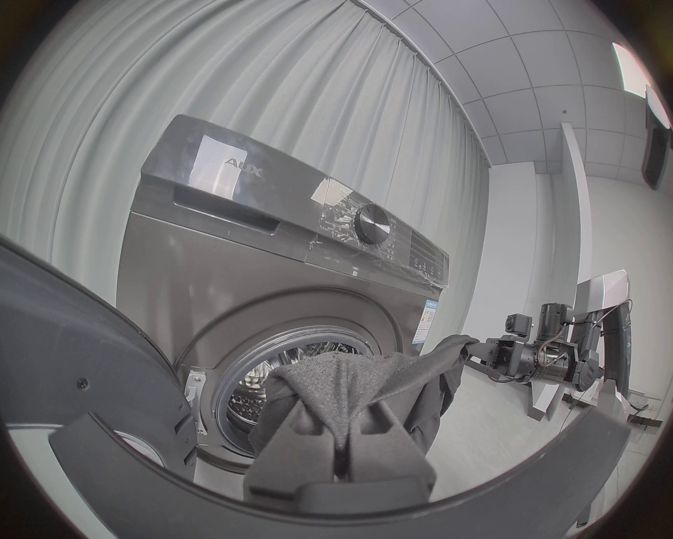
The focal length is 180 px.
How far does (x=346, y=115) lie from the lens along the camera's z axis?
80.5 centimetres

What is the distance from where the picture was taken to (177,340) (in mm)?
166

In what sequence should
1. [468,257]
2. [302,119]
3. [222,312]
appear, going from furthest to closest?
[468,257] → [302,119] → [222,312]

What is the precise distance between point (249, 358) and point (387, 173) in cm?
112.3

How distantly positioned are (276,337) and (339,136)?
0.963 meters

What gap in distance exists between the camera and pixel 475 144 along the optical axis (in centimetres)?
179.9

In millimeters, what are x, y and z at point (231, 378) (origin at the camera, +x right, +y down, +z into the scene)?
(-144, 151, 207)

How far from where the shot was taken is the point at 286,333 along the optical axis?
244 millimetres

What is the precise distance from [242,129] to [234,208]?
0.674 m

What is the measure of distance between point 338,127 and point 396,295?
0.912 m

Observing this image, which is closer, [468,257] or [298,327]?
[298,327]

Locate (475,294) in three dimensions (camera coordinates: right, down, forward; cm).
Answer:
(181.4, 33.6, 199.9)

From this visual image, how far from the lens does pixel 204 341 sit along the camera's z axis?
188 millimetres

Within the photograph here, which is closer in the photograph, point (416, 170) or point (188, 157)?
point (188, 157)

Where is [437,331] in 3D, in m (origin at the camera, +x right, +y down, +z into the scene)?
(1.015, 0.626, 1.620)

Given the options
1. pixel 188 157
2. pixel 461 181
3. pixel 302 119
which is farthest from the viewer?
pixel 461 181

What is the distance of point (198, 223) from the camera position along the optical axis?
6.43 inches

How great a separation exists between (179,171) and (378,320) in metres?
0.366

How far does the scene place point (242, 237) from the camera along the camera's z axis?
189 mm

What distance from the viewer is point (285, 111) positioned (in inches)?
24.78

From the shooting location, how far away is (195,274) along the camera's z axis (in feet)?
0.559

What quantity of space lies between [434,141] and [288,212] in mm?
1691

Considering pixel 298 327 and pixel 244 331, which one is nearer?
pixel 244 331
